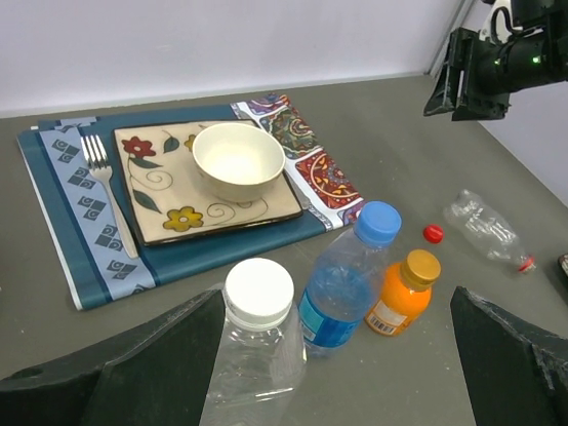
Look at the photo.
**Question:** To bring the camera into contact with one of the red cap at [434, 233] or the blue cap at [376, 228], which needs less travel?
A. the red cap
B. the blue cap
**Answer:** B. the blue cap

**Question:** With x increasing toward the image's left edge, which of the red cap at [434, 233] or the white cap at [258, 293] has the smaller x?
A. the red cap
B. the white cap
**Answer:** A. the red cap

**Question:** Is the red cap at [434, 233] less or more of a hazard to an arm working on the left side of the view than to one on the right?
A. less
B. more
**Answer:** A. less

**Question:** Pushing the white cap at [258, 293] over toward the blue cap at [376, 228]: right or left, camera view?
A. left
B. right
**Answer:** B. right

